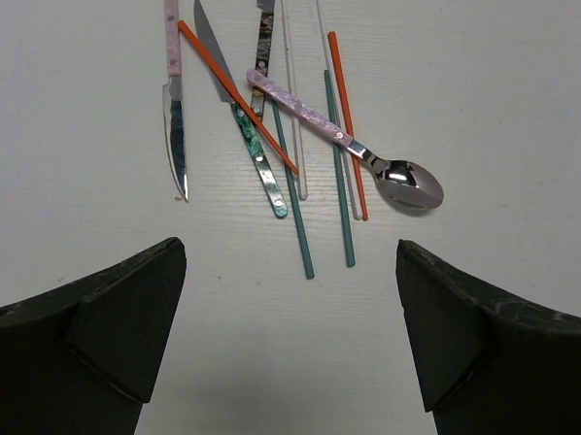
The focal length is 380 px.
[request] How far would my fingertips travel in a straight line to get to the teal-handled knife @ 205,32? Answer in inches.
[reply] 11.8 inches
